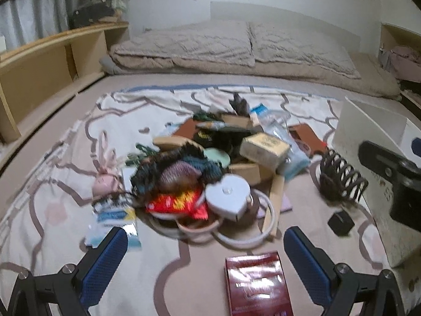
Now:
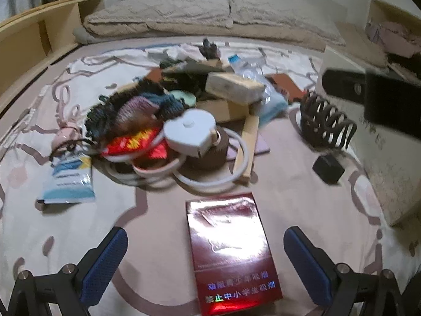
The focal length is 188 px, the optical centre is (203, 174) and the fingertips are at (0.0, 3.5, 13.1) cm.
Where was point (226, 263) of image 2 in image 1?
[256, 306]
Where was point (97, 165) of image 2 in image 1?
[140, 216]
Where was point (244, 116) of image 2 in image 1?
[272, 177]
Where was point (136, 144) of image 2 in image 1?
[181, 206]
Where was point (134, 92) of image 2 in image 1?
[177, 156]
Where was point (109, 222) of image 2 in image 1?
[156, 271]
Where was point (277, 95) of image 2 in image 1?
[300, 153]
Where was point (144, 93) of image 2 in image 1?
[186, 157]
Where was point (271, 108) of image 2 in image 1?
[295, 166]
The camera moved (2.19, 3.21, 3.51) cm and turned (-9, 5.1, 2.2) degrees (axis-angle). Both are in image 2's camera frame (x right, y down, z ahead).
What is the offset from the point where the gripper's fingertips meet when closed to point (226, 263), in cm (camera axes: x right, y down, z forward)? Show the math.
Match in image 1: (256, 306)
Lens distortion: too large to triangulate
Depth by eye ≈ 11.1 cm
Right of the camera ≈ 1.5 cm
Down from the camera ≈ 5.7 cm
Offset = (right, down, depth) - fingertips = (1.5, 5.7, 11.1) - (0.0, 3.5, 13.1) = (1.5, 2.2, -2.0) cm
Between the fingers? maybe
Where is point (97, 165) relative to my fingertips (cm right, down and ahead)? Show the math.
Match in image 1: (140, 216)
Lens distortion: too large to triangulate
Depth by eye ≈ 19.4 cm
Right of the camera ≈ -12.4 cm
Down from the camera ≈ -1.1 cm
Offset = (right, down, depth) - fingertips = (-12.4, -1.1, 19.4) - (0.0, 3.5, 13.1) = (-12.4, -4.6, 6.3) cm
Between the fingers? no
